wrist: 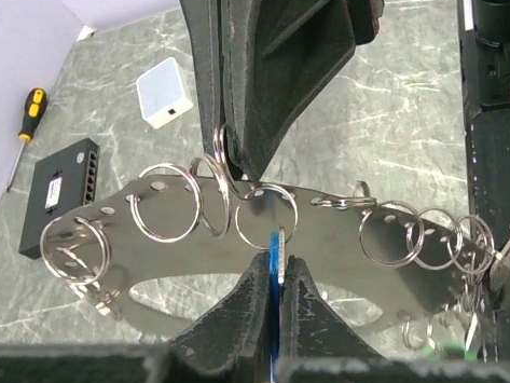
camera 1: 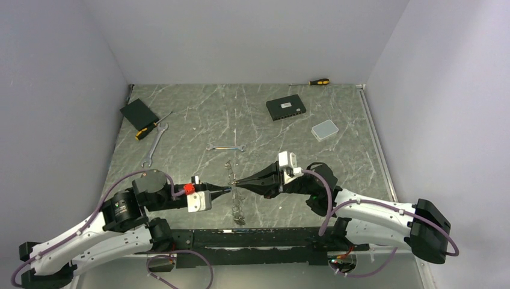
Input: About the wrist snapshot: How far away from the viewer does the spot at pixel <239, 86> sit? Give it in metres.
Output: 0.132
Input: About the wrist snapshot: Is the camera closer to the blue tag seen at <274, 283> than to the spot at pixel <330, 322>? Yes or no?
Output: No.
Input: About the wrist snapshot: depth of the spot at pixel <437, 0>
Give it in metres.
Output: 0.554
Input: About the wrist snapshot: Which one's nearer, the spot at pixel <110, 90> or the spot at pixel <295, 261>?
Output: spot at pixel <295, 261>
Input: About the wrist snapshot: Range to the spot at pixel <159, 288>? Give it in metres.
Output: 0.532
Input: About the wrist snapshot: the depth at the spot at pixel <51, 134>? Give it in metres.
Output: 0.807
